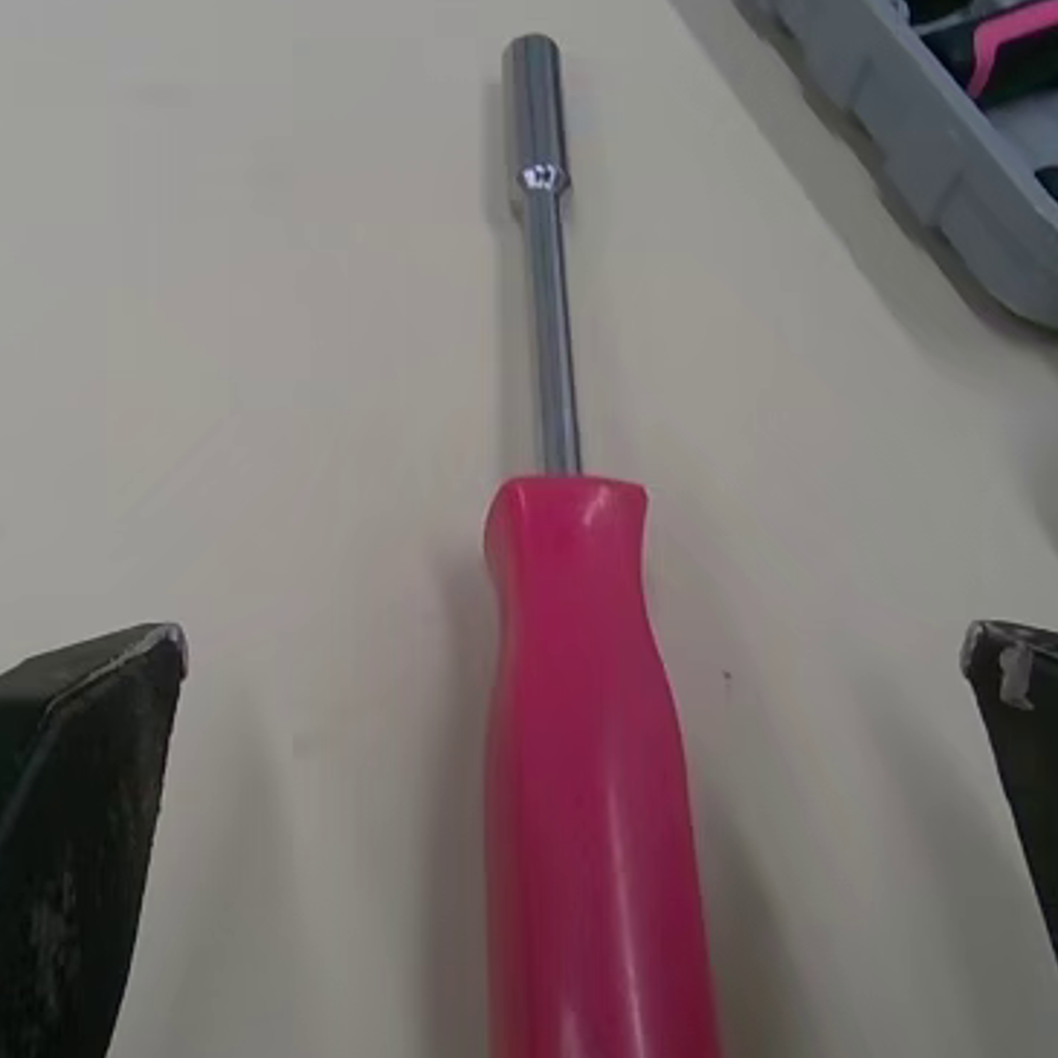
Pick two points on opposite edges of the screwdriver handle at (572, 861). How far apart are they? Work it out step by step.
Real size ≈ 1.9 cm
Edges: (489, 864), (695, 857)
Size in the image = √((695 − 489)² + (864 − 857)²) = 206 px
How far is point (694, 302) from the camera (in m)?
0.163
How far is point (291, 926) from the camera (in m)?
0.118
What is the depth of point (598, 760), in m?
0.108
